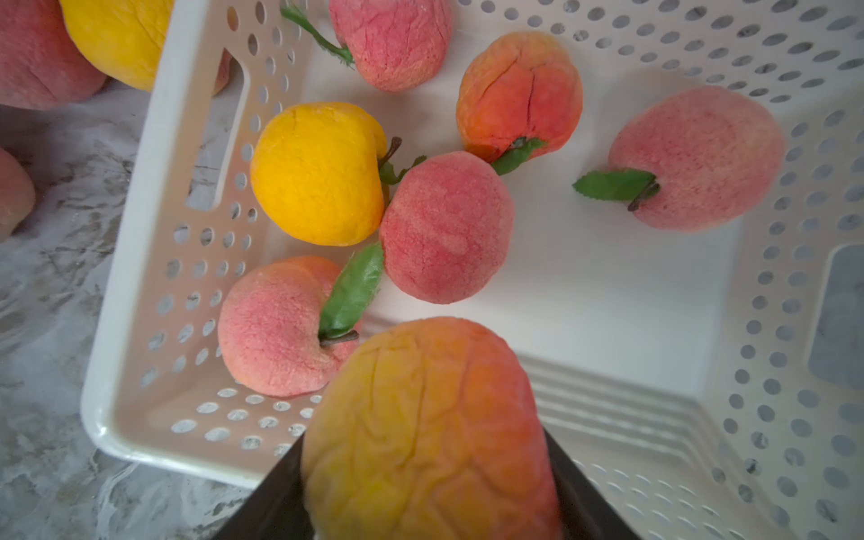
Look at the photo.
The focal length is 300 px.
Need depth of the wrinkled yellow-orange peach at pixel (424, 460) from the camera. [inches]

~2.5 inches

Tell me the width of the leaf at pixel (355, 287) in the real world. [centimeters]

~1.9 centimeters

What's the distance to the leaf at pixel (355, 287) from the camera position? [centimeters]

~14.3 centimeters

